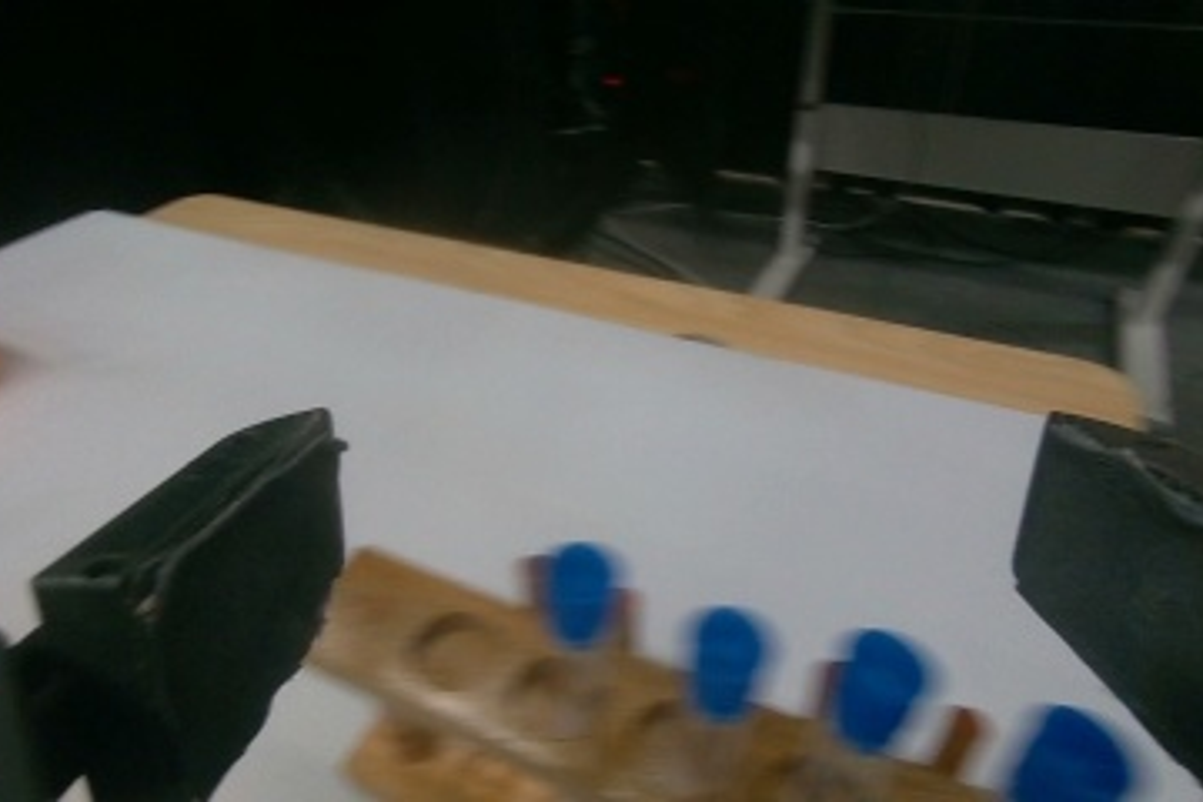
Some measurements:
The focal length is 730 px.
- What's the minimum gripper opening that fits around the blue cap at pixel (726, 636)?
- 1.2 cm
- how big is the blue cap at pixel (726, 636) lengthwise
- 2.1 cm
